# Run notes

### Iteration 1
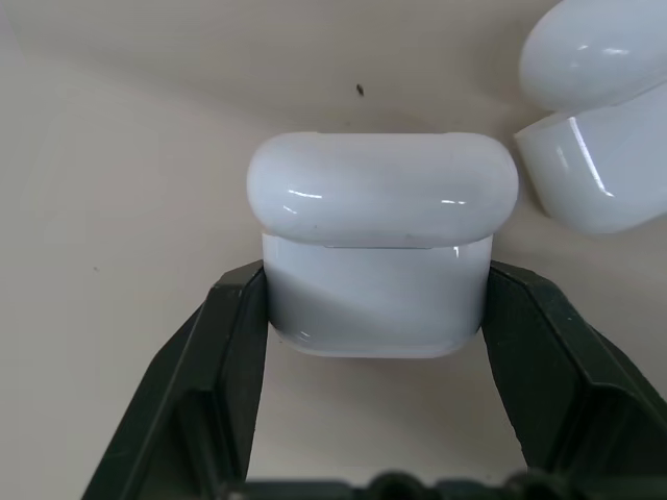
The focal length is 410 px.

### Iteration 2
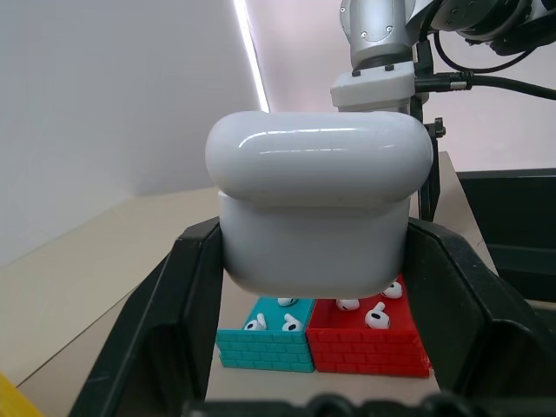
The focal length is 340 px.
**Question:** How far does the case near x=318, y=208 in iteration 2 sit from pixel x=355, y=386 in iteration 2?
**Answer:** 0.168 meters


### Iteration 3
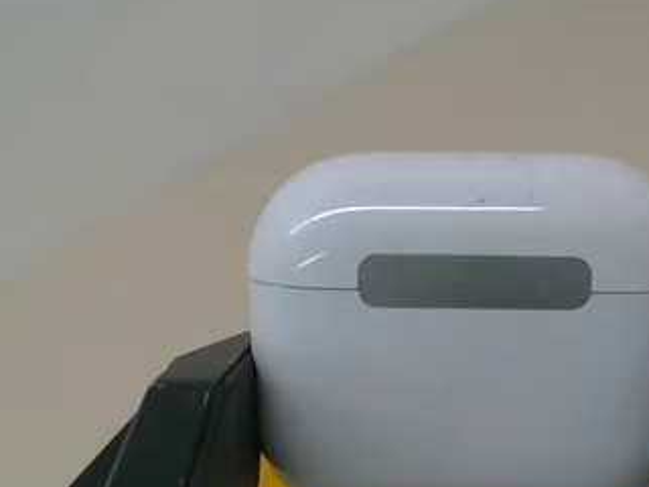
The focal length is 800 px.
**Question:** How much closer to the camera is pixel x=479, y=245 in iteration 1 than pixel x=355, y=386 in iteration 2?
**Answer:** 0.125 meters

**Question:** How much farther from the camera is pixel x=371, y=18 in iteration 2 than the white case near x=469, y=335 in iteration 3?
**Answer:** 0.164 meters

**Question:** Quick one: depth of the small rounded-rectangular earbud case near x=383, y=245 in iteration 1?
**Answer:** 0.079 meters

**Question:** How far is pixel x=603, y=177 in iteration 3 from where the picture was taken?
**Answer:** 0.084 meters

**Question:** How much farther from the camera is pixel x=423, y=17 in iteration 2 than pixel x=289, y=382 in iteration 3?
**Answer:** 0.163 meters

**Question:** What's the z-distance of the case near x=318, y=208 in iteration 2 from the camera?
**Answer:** 0.083 meters

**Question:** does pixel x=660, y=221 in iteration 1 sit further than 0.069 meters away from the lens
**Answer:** Yes

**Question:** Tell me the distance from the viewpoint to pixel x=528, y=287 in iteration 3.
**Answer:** 0.081 meters

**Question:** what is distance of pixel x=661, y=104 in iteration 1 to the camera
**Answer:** 0.074 meters

